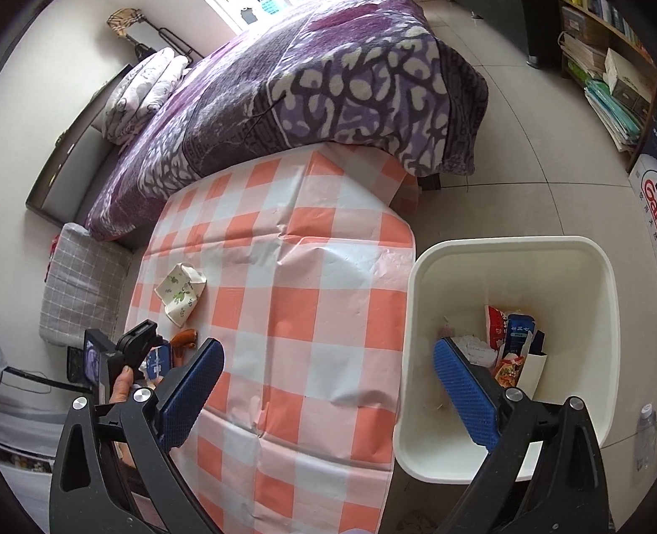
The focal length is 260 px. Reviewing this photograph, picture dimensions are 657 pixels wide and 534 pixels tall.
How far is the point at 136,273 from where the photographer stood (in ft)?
3.69

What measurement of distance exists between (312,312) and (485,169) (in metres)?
0.53

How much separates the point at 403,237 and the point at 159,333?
0.43 meters

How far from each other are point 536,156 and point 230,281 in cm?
71.4

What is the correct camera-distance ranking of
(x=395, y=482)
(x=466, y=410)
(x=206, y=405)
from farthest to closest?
(x=206, y=405) → (x=395, y=482) → (x=466, y=410)

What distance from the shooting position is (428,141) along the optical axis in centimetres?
32.2

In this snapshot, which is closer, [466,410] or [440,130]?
[466,410]

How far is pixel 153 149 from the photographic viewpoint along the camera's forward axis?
592 millimetres

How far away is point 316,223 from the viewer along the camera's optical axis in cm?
31.0

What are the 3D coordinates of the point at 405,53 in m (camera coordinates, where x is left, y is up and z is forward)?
(-0.107, 0.299, 0.256)

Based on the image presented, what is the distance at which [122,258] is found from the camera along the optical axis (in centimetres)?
116.1

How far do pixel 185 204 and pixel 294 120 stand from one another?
30.1cm

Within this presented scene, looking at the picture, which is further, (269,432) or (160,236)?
(160,236)

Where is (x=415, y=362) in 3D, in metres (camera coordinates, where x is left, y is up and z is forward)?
(-0.077, -0.085, 0.210)

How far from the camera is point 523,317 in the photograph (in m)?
0.32

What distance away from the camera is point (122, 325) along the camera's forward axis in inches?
40.99

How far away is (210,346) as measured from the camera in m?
0.10

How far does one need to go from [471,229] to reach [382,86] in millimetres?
332

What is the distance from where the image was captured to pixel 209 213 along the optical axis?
0.41 meters

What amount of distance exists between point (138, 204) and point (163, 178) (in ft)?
0.78

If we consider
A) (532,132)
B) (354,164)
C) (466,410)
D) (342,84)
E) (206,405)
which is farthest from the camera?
(532,132)

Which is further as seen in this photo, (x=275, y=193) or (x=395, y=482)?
(x=275, y=193)

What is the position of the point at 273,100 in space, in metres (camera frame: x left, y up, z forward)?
(0.093, 0.278, 0.360)
